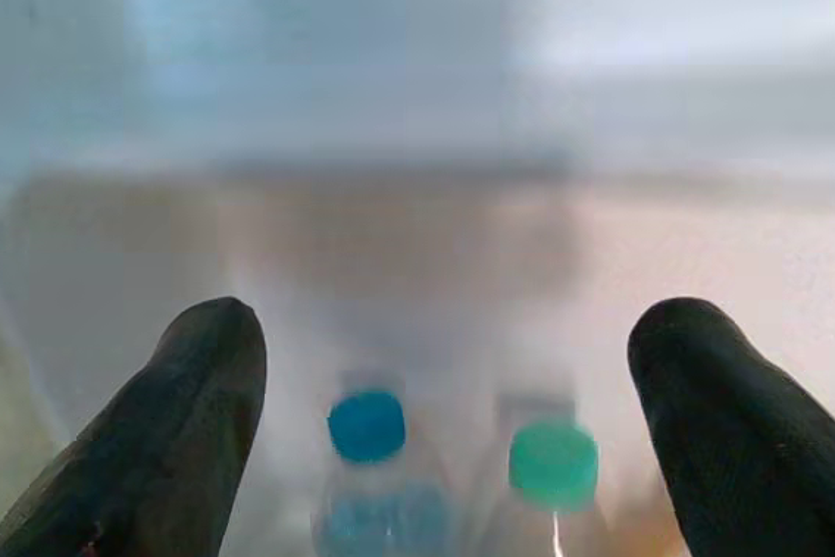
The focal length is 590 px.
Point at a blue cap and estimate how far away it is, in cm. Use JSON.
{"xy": [365, 422], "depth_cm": 21.3}
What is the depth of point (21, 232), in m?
0.177
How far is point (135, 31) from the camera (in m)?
0.188
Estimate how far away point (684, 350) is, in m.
0.085
